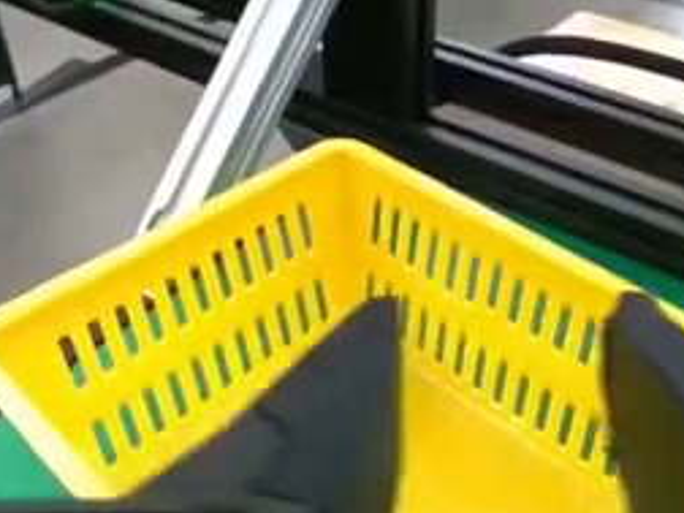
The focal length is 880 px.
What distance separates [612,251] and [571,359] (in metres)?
0.094

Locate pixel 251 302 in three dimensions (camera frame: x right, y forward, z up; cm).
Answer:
(-2.4, 24.0, -1.2)

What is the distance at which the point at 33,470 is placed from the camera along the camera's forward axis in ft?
0.785

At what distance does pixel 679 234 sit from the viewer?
277 millimetres

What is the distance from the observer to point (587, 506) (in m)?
0.221

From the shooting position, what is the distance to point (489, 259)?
21.9 centimetres

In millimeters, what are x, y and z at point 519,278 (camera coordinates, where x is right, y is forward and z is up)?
(44, 215, -5)

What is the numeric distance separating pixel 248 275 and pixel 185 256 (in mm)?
21

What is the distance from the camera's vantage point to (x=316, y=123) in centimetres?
34.5

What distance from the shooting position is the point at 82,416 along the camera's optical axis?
218mm

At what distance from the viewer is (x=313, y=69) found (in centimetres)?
33.7

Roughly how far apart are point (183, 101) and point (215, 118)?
163.0 cm

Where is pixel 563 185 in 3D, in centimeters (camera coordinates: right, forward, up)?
(7.7, 29.9, 2.5)

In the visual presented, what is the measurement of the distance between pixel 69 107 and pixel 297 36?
5.553 ft

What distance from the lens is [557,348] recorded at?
214 mm

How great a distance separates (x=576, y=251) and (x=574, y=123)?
0.068 metres

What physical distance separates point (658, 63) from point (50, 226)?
4.393ft

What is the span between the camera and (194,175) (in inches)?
11.17
